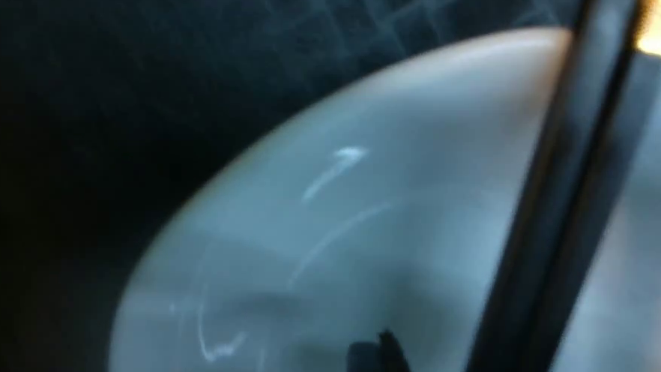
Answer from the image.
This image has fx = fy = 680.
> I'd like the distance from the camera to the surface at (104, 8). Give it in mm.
134 millimetres.
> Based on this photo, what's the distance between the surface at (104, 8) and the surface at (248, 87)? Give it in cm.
3.2 centimetres.
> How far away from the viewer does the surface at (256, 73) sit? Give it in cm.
13.7 centimetres.
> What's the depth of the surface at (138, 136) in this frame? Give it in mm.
138 millimetres.
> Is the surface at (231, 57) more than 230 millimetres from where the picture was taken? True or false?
False.
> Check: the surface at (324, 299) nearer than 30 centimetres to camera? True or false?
True.
